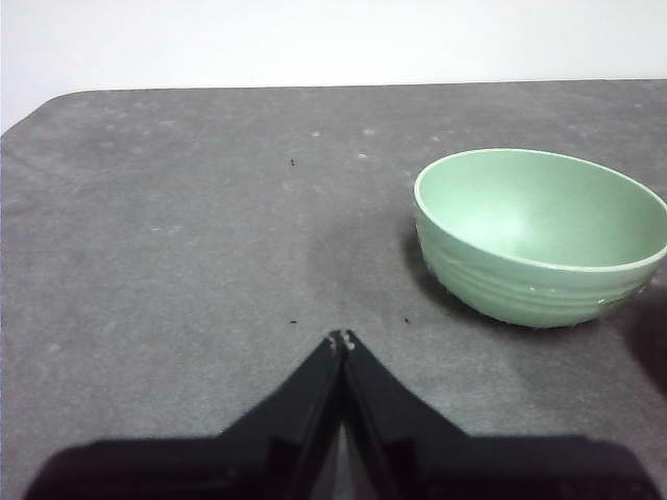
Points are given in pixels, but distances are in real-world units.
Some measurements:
(1) Could you work out the distance between pixel [513, 198] and pixel [434, 148]? Roughly is fine. Tell me briefly.
Solution: Looks like 21 cm.
(2) Judging by depth only, is pixel [434, 148] nearer to the viewer than the green bowl at [537, 234]?
Solution: No
(3) Calculate the distance from pixel [171, 210] to the green bowl at [537, 234]. Roughly is fine. Tell me briefly.
Solution: approx 31 cm
(4) Distance, pixel [622, 220] to pixel [250, 108]? Roughly is fine. Tell me briefly.
Solution: Somewhere around 50 cm.
(5) For pixel [147, 371] and pixel [171, 210], whose distance to the camera is larger? Tell me briefly.
Solution: Farther: pixel [171, 210]
(6) Estimate the distance between the camera and pixel [622, 220]. Roughly is fine. Tell me briefly.
Solution: The depth is 31 cm.
(7) Pixel [250, 108] or pixel [513, 198]: which one is farther away from the camera? Tell me briefly.
Solution: That's pixel [250, 108].
(8) At what distance from the camera does pixel [278, 278] appear? Roughly is fine. Tell me briefly.
Solution: About 35 cm.
